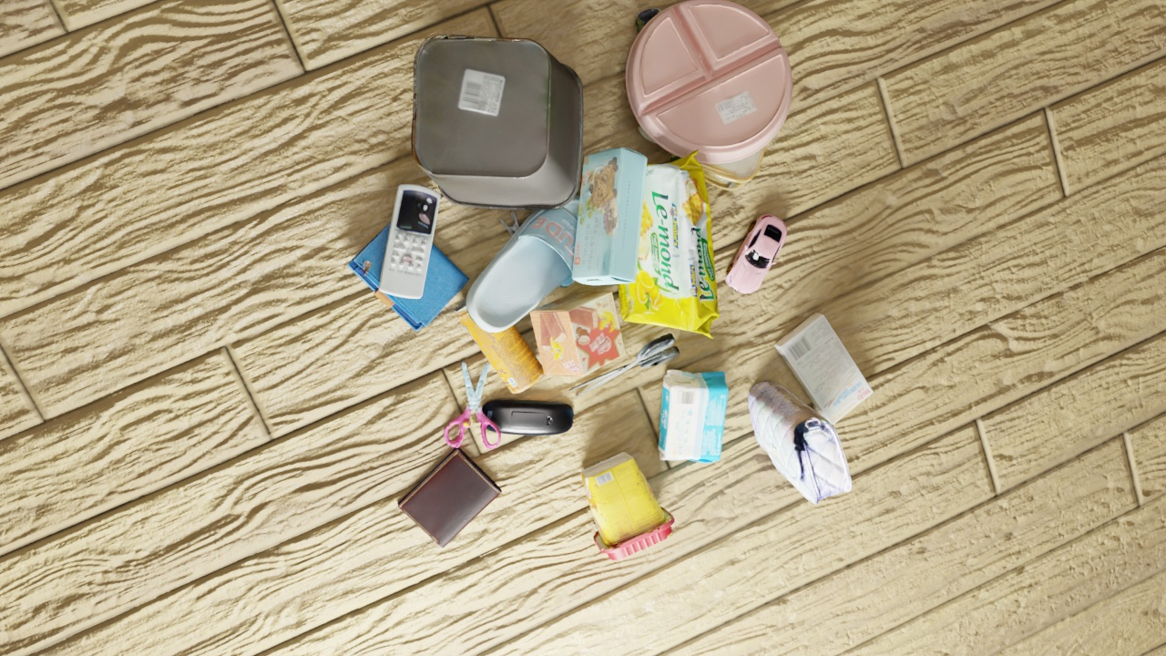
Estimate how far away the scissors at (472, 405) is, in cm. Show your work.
Edge pixels: (487, 363), (488, 449)
True size across the line of sight ≈ 12.2 cm
Size in pixels = √((488 - 487)² + (449 - 363)²) = 86 px
Focal length ≈ 840 px
Depth = focal length × true size / size in pixels = 840 × 12.2 / 86 = 119.2 cm
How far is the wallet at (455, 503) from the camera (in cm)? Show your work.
Edge pixels: (420, 527), (480, 468)
True size across the line of sight ≈ 12.2 cm
Size in pixels = √((480 - 420)² + (527 - 468)²) = 84 px
Depth = focal length × true size / size in pixels = 840 × 12.2 / 84 = 122.0 cm
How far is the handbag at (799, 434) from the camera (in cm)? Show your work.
Edge pixels: (749, 390), (849, 491)
True size across the line of sight ≈ 20.4 cm
Size in pixels = √((849 - 749)² + (491 - 390)²) = 142 px
Depth = focal length × true size / size in pixels = 840 × 20.4 / 142 = 120.7 cm
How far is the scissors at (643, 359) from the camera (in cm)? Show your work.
Edge pixels: (568, 390), (675, 341)
True size across the line of sight ≈ 16.9 cm
Size in pixels = √((675 - 568)² + (390 - 341)²) = 118 px
Depth = focal length × true size / size in pixels = 840 × 16.9 / 118 = 120.3 cm
